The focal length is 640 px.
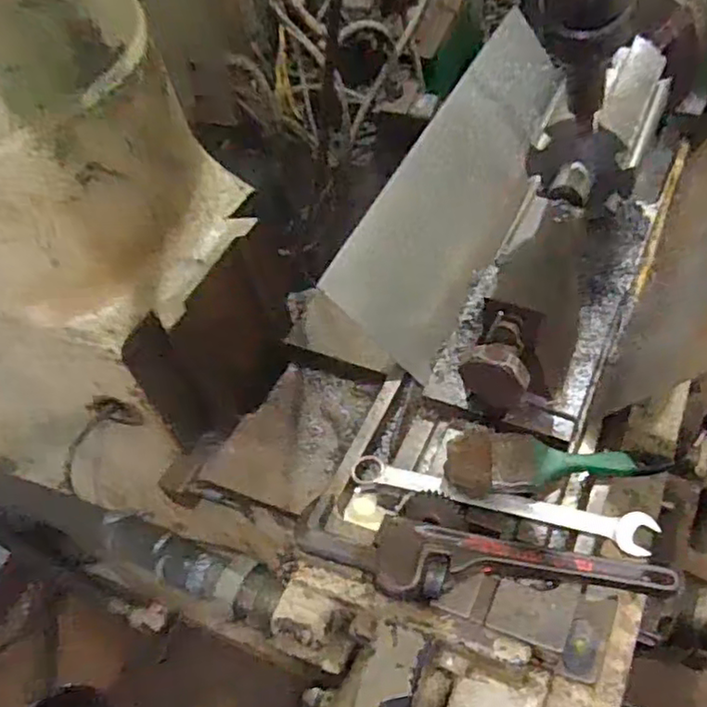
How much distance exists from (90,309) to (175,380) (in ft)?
0.403

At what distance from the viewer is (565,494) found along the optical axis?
58.6cm

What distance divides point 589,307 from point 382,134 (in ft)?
3.102

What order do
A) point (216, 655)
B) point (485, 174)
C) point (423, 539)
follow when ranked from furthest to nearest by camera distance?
point (216, 655)
point (485, 174)
point (423, 539)

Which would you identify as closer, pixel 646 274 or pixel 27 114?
pixel 27 114

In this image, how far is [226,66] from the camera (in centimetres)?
142.3

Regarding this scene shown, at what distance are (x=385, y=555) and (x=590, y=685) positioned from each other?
0.772 feet

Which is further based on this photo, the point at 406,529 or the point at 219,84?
the point at 219,84

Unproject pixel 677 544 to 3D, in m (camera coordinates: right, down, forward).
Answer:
(0.406, 0.238, 0.727)

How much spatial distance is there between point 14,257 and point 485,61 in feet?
2.049

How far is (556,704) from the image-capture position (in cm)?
52.7

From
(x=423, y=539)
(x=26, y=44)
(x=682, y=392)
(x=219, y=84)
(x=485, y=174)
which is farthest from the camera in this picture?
(x=219, y=84)

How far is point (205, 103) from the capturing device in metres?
1.453

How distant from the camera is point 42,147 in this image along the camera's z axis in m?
0.630

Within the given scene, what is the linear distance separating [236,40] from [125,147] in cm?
86.2

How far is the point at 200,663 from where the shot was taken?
5.368 ft

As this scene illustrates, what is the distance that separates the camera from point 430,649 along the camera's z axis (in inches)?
21.18

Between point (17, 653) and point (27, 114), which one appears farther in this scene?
point (17, 653)

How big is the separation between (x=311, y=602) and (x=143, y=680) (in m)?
1.299

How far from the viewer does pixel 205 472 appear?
0.852 meters

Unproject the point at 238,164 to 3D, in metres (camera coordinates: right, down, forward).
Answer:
(-0.231, -0.395, 1.521)

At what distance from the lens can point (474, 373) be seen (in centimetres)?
61.4

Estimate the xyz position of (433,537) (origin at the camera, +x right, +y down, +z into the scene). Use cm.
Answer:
(7.2, 16.2, 54.0)
